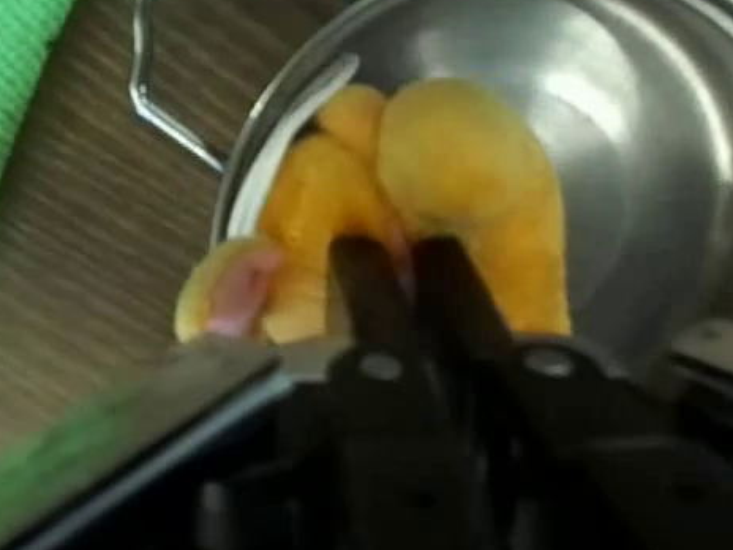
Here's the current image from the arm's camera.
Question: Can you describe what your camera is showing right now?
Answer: My black gripper fingers are over a soft-looking yellow-orange object with a pink part, which sits partly in a shiny metal pot on a brown wood-grain surface, with something green at the edge.

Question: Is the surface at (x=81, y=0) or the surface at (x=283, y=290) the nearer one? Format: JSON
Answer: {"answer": "surface at (x=283, y=290)"}

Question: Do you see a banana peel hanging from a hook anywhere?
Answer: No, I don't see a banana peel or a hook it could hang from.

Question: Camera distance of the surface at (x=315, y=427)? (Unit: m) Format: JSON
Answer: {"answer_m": 0.120}

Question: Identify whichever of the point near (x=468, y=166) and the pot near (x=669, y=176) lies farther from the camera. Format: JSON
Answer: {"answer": "pot"}

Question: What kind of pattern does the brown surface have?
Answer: Streaky wood grain

